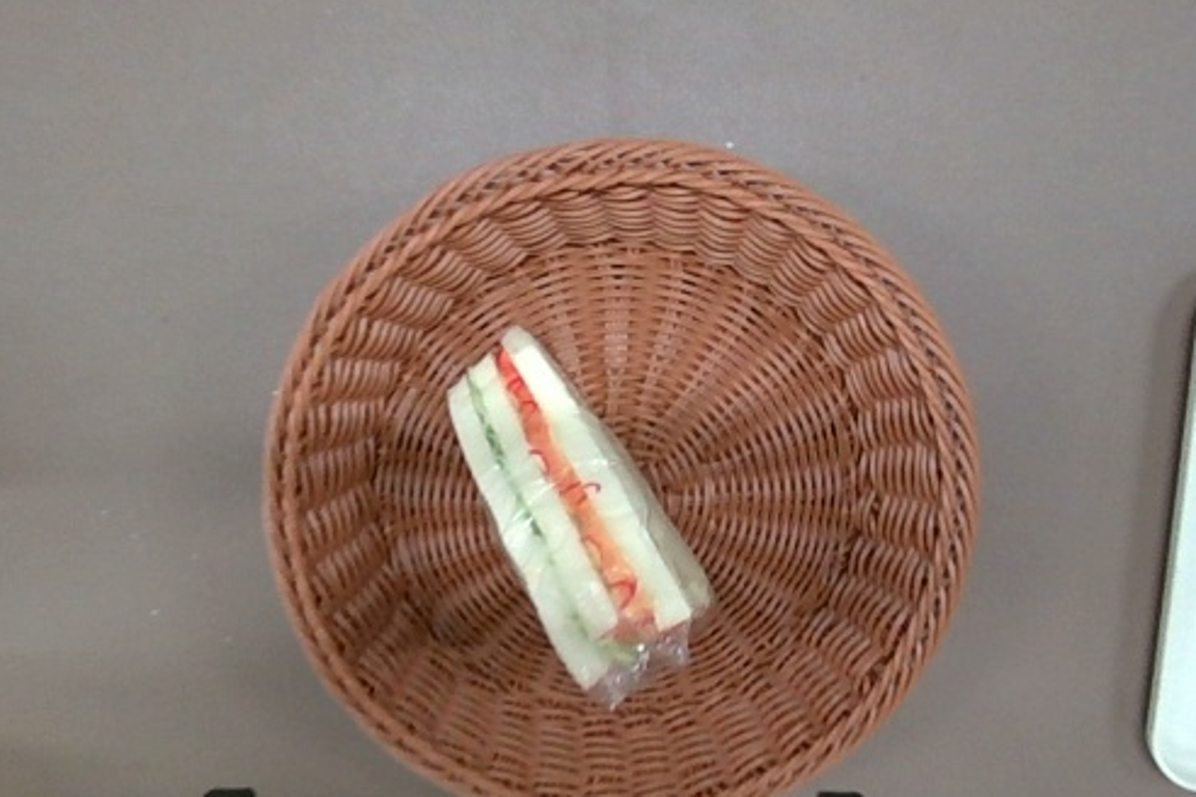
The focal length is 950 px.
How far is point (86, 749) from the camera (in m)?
0.47
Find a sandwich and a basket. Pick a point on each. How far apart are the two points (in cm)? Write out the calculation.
Sandwich: pixel (570, 518), depth ≈ 34.4 cm
Basket: pixel (830, 368), depth ≈ 41.5 cm
Gap in the image plane ≈ 12.9 cm
Depth gap = 41.5 - 34.4 = 7.1 cm
Straight-line distance = √(gap in the image plane² + depth gap²) = √(12.9² + 7.1²) = 14.7 cm
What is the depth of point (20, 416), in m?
0.43
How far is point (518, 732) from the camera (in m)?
0.44
